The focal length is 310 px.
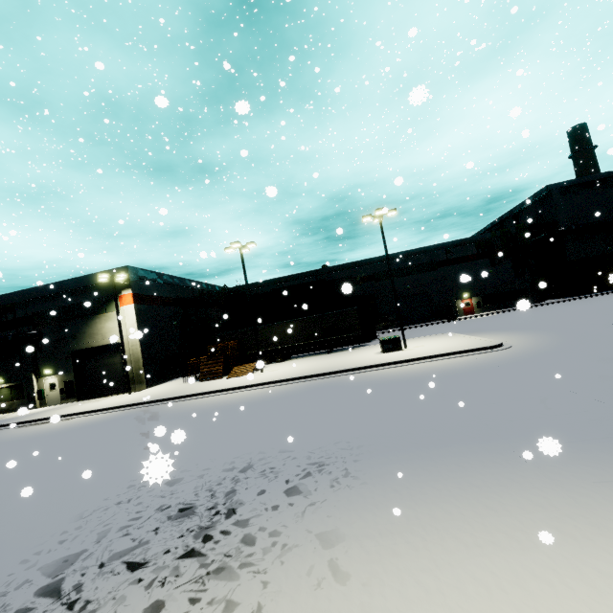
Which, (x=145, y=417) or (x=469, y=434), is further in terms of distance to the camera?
(x=145, y=417)

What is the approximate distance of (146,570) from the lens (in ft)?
15.3

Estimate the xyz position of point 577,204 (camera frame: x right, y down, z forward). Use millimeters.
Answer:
(37161, -14009, 42094)

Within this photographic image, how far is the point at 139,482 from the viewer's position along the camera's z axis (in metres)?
7.93

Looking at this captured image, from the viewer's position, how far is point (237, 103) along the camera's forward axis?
3197mm

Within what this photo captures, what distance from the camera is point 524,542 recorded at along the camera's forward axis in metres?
3.88

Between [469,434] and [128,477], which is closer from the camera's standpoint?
[469,434]

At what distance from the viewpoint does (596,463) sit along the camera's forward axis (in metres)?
5.23

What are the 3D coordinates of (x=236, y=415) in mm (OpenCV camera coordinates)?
(-2973, 4592, 12945)

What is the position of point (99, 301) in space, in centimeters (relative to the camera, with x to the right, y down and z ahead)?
(-1869, -47, 2762)

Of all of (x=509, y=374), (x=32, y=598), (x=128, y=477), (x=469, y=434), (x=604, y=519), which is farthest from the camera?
(x=509, y=374)

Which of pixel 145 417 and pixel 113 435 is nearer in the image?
pixel 113 435

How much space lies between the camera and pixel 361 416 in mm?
9883

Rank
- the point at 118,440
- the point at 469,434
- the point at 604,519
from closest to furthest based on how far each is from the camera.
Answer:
the point at 604,519 → the point at 469,434 → the point at 118,440

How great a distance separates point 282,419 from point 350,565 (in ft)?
24.1

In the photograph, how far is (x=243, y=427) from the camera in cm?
1099

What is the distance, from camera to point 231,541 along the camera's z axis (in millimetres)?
4941

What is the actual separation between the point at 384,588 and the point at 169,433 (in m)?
10.7

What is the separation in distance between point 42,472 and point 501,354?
1928cm

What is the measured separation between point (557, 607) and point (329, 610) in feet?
7.56

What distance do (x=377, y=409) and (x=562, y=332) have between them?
15.0m

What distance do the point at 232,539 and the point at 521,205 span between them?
195 feet

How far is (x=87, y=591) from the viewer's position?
444cm
